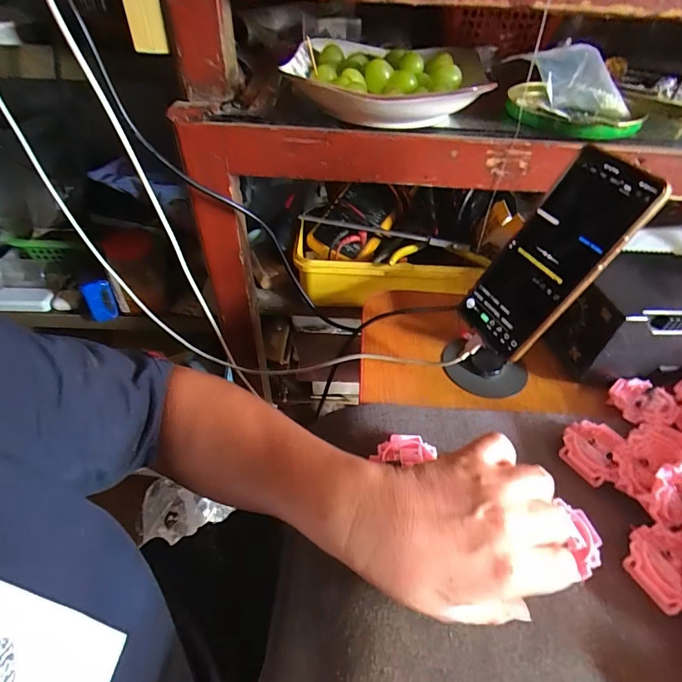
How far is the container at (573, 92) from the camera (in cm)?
40.3
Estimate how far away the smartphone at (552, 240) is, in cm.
34.1
